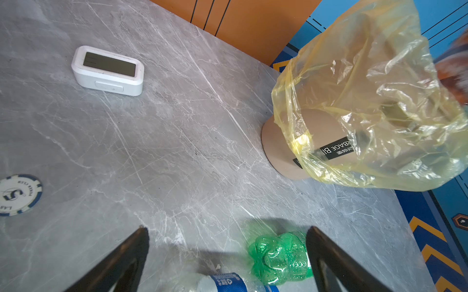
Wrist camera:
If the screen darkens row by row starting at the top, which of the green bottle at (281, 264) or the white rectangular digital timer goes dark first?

the white rectangular digital timer

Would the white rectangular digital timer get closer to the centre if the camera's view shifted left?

yes

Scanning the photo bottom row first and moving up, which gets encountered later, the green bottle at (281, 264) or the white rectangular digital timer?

the white rectangular digital timer

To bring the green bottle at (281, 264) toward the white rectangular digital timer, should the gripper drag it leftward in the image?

yes

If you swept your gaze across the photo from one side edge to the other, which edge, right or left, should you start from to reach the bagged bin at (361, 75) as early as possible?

right

